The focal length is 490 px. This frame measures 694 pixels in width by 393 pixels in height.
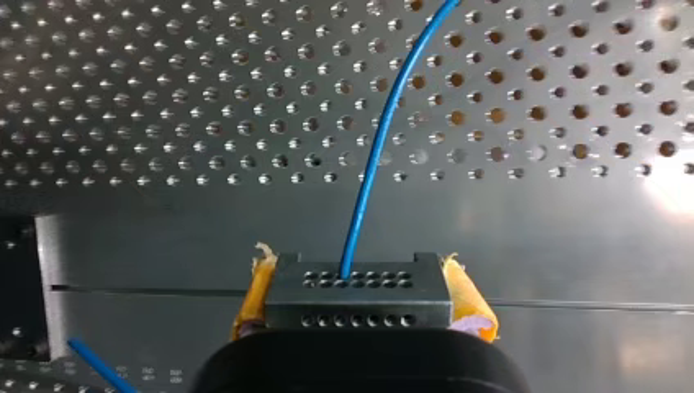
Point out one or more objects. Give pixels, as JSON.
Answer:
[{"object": "connector", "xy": [357, 298]}]

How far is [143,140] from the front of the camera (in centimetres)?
30.2

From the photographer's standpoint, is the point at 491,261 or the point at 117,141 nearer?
the point at 491,261

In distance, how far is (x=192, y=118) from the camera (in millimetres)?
293

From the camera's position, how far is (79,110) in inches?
12.17

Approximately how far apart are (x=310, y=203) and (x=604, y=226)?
0.156 metres

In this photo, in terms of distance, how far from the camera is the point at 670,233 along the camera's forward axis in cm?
24.5

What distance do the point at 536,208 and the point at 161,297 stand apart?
0.229 meters

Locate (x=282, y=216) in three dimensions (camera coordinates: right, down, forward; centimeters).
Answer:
(-3.9, 0.4, 28.8)

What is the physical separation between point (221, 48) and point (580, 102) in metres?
0.196

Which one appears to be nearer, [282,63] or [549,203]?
[549,203]

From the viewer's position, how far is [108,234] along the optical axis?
0.315 meters

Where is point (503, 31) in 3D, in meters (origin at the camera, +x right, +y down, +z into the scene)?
(0.078, -0.091, 0.251)

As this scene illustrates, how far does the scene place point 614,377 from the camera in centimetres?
25.8

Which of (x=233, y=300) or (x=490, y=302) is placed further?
(x=233, y=300)

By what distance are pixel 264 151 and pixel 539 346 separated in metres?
0.186

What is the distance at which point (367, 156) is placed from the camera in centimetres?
27.3

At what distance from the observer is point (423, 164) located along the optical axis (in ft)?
0.877
